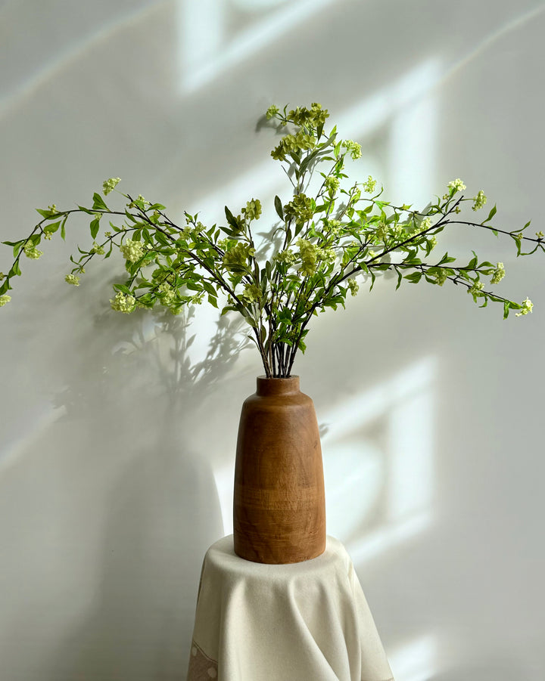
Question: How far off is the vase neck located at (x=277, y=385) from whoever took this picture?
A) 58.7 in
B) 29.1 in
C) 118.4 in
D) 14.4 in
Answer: A

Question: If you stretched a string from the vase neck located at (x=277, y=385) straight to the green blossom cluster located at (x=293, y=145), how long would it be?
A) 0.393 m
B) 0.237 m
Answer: A

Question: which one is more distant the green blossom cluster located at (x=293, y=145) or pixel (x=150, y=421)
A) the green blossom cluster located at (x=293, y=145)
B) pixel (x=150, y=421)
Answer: B

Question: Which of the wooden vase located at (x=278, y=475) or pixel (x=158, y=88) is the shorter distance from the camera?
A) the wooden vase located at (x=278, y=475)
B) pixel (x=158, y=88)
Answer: A

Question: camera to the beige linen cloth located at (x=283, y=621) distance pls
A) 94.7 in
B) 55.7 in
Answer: B

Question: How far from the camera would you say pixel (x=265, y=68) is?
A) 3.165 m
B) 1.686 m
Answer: B

